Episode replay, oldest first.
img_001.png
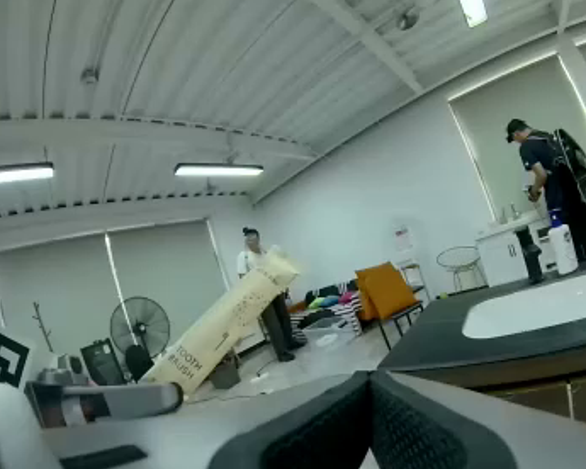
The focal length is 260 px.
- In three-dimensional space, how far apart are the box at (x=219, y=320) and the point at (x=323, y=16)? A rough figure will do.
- Approximately 2.4 m
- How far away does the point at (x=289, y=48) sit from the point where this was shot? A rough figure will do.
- Approximately 2.1 m
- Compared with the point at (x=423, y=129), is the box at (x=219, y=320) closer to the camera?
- Yep
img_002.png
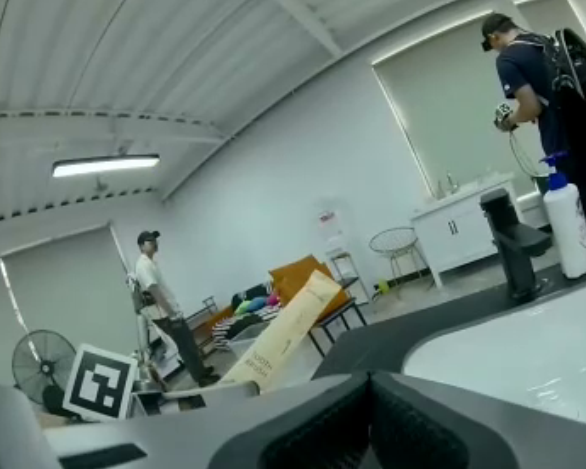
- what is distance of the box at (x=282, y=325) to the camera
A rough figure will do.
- Approximately 0.3 m
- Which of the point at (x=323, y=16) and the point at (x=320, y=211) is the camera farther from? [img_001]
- The point at (x=320, y=211)
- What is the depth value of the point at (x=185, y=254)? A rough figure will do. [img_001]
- Approximately 4.6 m
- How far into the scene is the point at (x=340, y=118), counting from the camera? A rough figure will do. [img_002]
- Approximately 2.9 m
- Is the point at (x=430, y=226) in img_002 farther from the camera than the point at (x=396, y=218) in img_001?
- Nope
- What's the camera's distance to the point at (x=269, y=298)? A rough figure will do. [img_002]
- Approximately 3.4 m
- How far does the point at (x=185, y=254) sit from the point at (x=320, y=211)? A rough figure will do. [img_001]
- Approximately 2.5 m
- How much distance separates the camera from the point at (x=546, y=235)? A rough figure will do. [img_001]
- Approximately 1.7 m
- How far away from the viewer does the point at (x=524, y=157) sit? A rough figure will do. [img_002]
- Approximately 1.9 m
